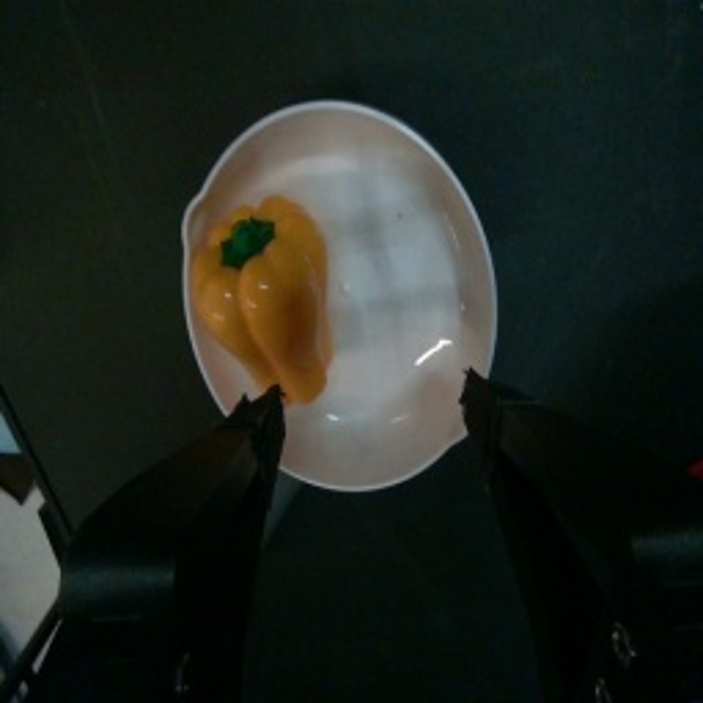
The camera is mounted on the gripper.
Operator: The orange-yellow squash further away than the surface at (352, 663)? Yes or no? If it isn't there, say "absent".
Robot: no
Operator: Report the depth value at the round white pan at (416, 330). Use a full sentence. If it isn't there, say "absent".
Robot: From the lens, the round white pan at (416, 330) is about 0.188 m away.
